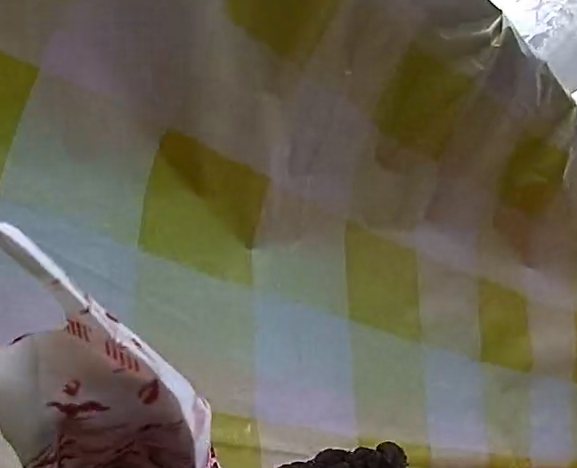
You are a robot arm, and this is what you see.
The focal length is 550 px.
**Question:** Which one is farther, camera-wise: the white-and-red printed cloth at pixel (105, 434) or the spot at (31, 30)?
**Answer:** the spot at (31, 30)

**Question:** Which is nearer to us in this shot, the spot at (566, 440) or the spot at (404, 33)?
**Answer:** the spot at (404, 33)

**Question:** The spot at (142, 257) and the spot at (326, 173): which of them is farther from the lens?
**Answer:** the spot at (326, 173)

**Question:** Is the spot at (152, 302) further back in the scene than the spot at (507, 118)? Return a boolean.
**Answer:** false

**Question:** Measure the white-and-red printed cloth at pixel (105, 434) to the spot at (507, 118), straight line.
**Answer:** 322 millimetres

